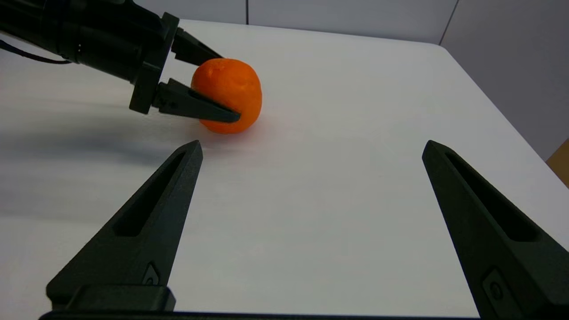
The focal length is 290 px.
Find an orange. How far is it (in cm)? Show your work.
Pixel: (242, 84)
Opposite edges: (218, 57), (238, 132)
Span in pixels = √((238 − 218)² + (132 − 57)²) = 78 px
Actual span ≈ 8.4 cm
Distance = focal length × actual span / span in pixels = 290 × 8.4 / 78 = 31.2 cm
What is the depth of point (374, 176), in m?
0.32
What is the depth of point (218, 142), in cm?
34.9
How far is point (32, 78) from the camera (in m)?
0.43
